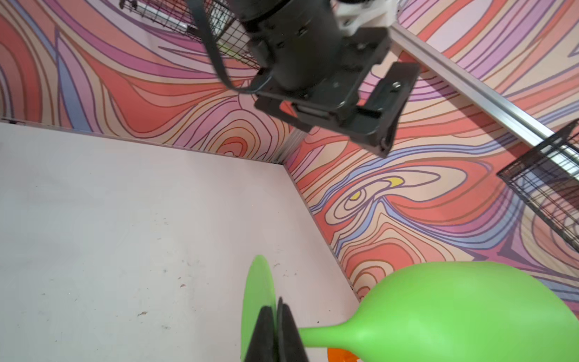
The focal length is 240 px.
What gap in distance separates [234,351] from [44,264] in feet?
0.902

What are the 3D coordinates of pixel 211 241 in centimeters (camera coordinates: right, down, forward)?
(-15.2, 10.8, 44.0)

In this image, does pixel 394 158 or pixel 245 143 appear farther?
pixel 245 143

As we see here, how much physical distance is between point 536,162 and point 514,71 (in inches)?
6.62

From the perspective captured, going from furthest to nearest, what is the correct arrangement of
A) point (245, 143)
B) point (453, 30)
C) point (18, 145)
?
point (245, 143) → point (453, 30) → point (18, 145)

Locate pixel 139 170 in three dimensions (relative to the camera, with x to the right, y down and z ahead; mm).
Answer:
(-295, -19, 441)

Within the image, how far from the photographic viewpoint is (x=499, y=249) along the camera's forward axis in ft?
1.558

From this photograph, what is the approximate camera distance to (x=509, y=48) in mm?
486

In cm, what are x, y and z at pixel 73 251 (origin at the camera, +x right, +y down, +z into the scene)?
(-29.4, 9.0, 29.7)

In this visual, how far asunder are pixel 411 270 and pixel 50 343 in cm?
36.0

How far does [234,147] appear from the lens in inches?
28.54

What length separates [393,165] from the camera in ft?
2.000

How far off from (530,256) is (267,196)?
0.526 meters

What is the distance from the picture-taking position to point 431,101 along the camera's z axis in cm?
56.4

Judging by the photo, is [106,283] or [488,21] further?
[488,21]

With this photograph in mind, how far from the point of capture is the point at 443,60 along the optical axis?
0.518 metres

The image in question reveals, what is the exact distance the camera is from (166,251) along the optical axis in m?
0.375

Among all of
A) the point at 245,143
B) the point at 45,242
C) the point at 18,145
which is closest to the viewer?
the point at 45,242

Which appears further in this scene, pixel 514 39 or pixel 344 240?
pixel 344 240

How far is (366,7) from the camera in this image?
0.618 ft

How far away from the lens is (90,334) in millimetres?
258

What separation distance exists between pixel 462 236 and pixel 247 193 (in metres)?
0.474

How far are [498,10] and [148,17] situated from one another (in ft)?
2.071
